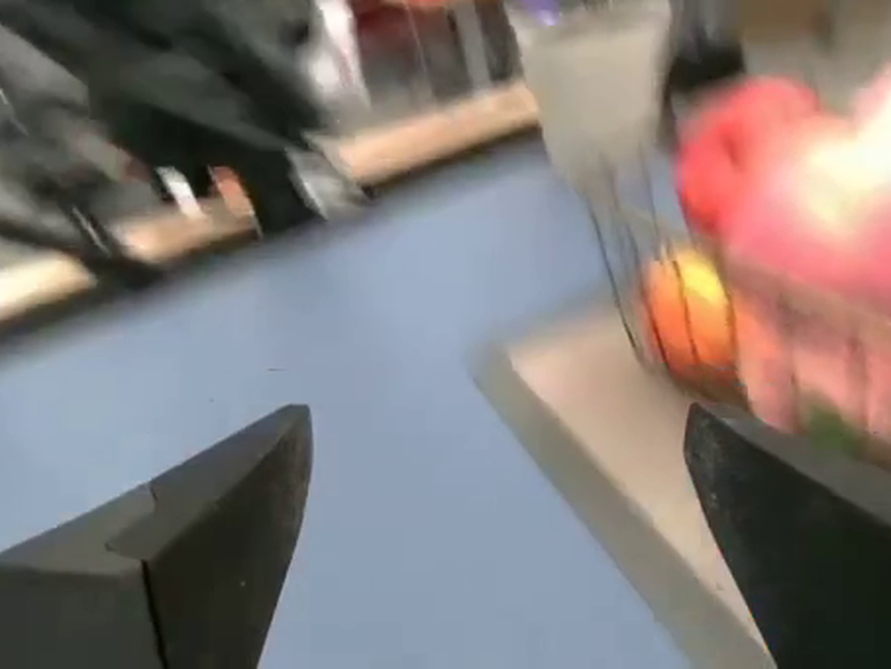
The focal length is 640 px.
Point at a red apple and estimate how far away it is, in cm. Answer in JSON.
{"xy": [850, 220], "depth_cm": 21.1}
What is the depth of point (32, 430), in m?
0.484
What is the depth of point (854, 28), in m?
2.931
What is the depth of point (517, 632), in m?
0.268
